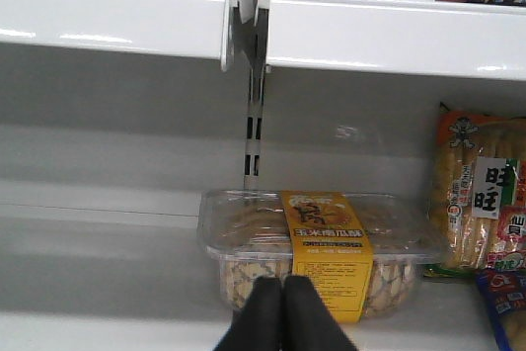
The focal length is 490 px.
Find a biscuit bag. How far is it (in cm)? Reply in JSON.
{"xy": [485, 153], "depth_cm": 56.8}
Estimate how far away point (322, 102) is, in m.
0.602
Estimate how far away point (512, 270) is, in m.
0.570
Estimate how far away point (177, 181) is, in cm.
64.5
